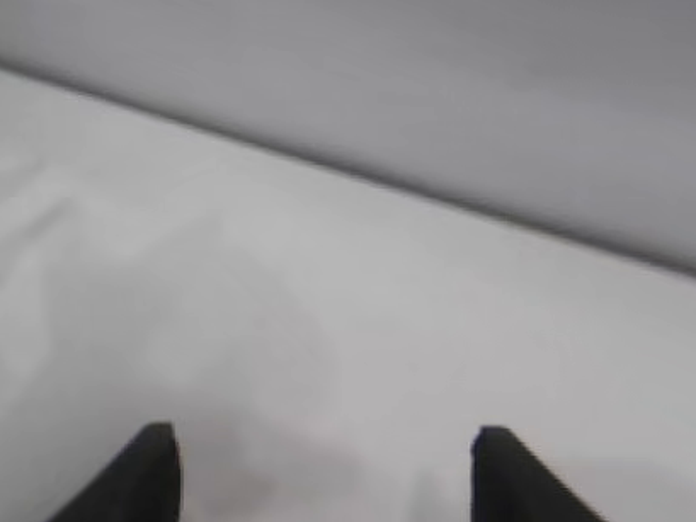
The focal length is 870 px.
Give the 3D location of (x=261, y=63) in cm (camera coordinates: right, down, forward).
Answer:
(-3.5, -8.0, 35.4)

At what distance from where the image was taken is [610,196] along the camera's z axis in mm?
327

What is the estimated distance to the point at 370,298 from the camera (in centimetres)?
33.4

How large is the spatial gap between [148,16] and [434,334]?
0.179 metres

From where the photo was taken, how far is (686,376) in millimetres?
300

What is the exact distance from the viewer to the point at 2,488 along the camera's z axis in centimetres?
32.2

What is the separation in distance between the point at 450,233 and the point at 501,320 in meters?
0.043

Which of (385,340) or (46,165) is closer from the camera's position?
(385,340)

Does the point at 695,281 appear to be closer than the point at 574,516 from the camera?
No

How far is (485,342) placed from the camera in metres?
0.316

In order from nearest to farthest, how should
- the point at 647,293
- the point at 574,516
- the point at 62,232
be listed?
the point at 574,516
the point at 647,293
the point at 62,232

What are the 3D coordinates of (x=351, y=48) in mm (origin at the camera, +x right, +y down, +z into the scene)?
(1, -78, 321)

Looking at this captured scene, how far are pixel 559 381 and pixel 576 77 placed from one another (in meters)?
0.103

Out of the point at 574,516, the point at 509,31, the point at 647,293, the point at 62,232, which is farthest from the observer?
the point at 62,232

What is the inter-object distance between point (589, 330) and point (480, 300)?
40 mm

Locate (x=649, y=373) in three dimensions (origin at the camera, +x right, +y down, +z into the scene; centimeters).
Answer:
(10.3, 3.8, 30.3)

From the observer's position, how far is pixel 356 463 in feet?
1.004

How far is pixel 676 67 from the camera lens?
261mm

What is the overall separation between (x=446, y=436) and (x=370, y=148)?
5.01 inches

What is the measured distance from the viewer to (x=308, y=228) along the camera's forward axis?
1.166ft

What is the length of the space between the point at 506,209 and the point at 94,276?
172mm

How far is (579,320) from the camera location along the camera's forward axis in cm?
31.6

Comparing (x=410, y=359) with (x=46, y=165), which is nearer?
(x=410, y=359)
